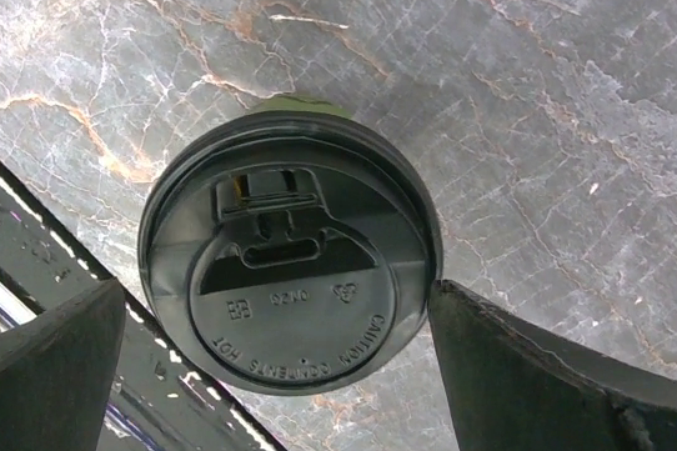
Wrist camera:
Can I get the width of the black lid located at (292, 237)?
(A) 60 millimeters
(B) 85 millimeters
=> (B) 85 millimeters
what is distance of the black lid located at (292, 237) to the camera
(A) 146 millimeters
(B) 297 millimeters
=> (A) 146 millimeters
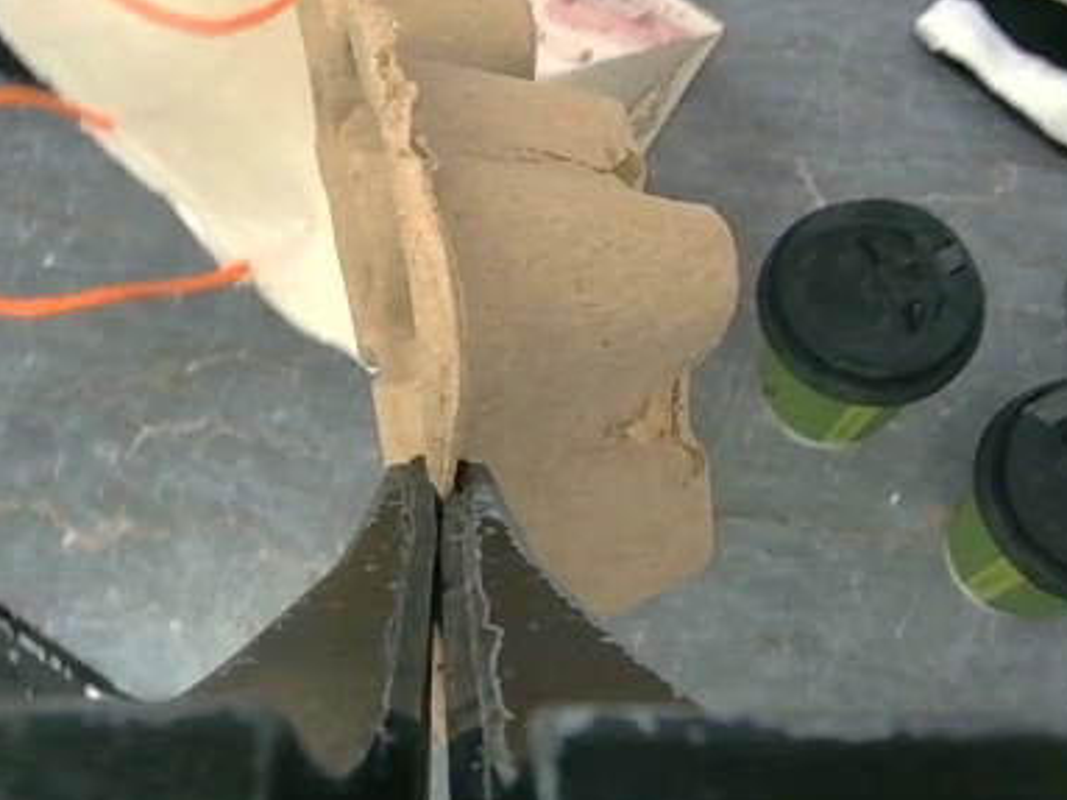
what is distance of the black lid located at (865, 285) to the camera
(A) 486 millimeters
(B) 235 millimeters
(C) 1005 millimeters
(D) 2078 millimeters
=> (A) 486 millimeters
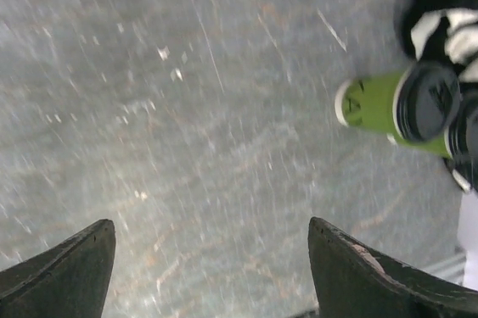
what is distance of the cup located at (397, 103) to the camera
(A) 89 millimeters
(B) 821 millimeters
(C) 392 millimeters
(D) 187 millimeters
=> (C) 392 millimeters
